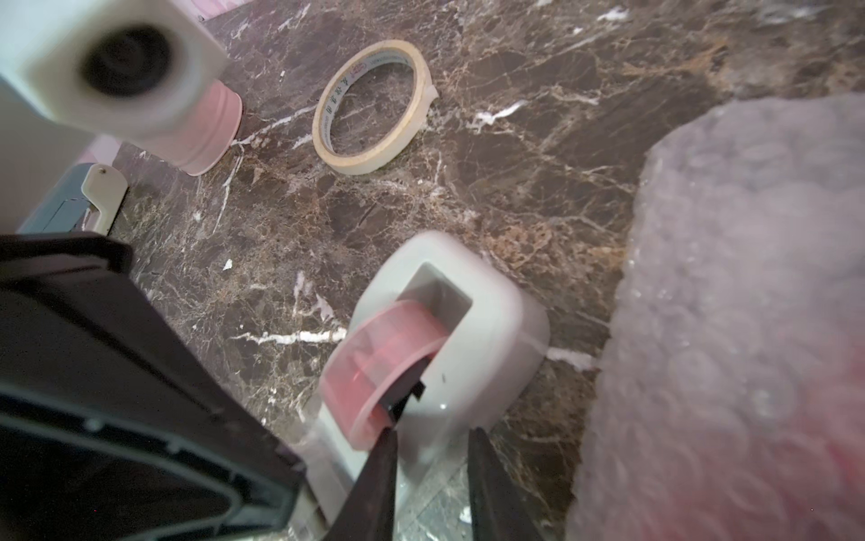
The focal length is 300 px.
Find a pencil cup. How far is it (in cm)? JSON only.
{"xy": [211, 130], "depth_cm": 27.5}
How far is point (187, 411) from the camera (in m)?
0.07
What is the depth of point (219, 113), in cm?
27.7
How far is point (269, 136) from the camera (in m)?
0.26
